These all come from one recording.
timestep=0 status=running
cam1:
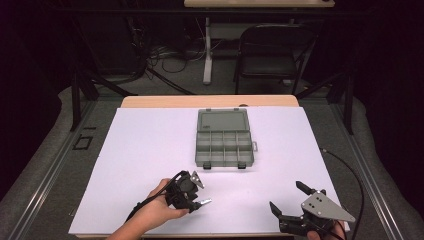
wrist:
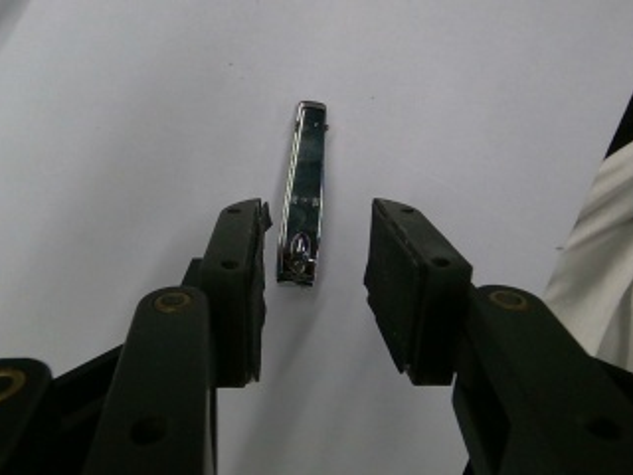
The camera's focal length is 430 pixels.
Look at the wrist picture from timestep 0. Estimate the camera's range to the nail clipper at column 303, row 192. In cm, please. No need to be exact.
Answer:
13
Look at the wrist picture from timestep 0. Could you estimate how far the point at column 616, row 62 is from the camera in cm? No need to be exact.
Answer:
15
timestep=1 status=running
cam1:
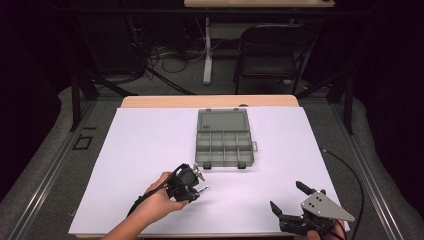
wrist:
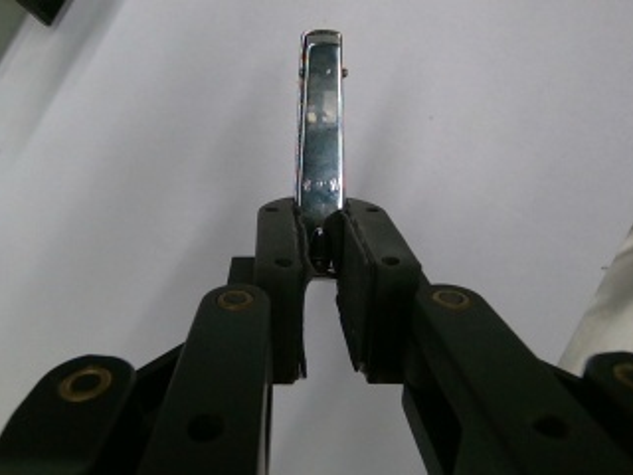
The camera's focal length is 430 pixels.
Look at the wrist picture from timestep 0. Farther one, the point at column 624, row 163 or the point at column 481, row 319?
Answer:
point at column 624, row 163
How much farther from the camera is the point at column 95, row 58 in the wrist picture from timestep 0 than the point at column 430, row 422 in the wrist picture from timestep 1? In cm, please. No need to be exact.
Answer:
6
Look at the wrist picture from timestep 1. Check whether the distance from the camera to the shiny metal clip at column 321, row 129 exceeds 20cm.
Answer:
No.
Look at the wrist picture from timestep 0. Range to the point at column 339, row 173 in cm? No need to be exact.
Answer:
14
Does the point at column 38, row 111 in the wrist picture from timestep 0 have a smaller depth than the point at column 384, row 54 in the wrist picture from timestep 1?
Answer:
Yes.
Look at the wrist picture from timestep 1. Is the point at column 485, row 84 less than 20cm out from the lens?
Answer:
Yes.
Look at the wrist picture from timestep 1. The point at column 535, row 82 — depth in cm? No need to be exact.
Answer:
15
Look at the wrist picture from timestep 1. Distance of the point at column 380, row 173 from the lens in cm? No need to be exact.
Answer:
15
